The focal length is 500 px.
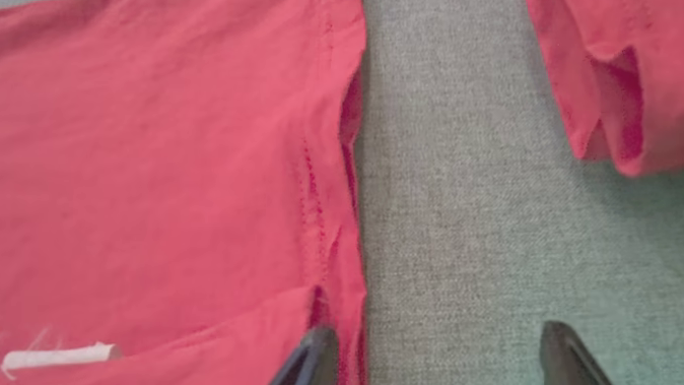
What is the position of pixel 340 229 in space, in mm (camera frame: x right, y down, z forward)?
(0, 10, 138)

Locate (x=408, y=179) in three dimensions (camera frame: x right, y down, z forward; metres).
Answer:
(0.019, -0.004, 0.149)

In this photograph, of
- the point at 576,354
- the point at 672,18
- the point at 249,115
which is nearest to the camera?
the point at 576,354

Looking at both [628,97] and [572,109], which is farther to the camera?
[572,109]

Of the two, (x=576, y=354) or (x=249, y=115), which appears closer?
(x=576, y=354)

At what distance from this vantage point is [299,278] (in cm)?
13.5

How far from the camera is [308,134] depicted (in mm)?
160

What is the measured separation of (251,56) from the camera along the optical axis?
0.199 meters

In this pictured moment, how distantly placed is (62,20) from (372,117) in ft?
0.461

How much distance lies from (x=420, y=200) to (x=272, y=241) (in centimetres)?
4.3

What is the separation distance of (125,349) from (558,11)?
5.83 inches

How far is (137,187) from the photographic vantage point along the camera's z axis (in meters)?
0.169

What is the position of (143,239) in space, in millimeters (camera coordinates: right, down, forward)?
(-57, 14, 156)

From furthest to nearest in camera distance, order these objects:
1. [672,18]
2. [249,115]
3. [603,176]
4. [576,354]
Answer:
[249,115] → [603,176] → [672,18] → [576,354]

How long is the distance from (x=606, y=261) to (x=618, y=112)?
37 millimetres

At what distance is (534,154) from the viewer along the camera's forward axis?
0.145 metres

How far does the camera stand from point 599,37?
0.373 ft

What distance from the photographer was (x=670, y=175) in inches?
5.16

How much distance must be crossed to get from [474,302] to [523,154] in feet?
0.164

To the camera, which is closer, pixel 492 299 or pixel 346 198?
pixel 492 299

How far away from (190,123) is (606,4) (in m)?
0.130

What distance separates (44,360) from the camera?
0.134 m

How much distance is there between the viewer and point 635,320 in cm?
10.9
